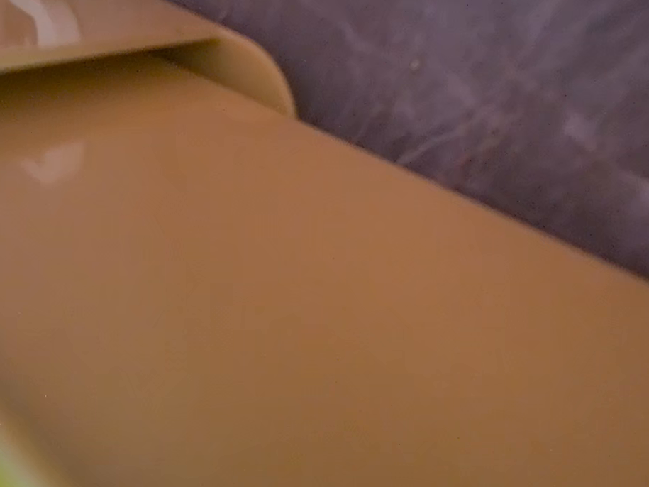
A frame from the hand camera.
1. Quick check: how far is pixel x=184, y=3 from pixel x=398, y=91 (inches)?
1.7
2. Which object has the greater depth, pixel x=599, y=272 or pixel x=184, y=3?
pixel x=184, y=3
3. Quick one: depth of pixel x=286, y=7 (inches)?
2.9
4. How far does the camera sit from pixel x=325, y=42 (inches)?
2.9
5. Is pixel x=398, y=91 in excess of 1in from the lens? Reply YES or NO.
YES
